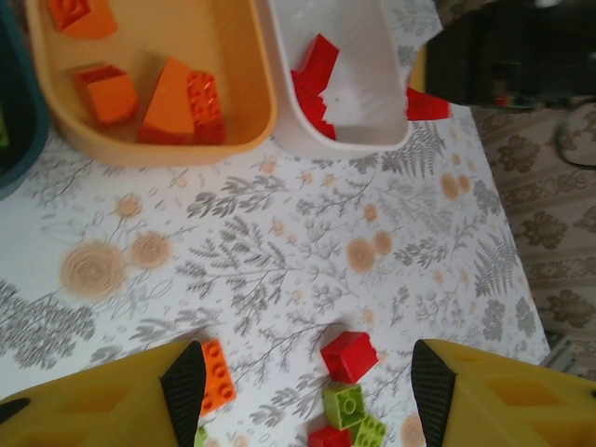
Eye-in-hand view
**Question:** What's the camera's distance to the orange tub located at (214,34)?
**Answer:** 35.1 centimeters

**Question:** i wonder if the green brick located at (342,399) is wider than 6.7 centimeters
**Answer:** no

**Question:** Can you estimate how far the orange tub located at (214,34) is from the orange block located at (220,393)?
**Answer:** 32.2 centimeters

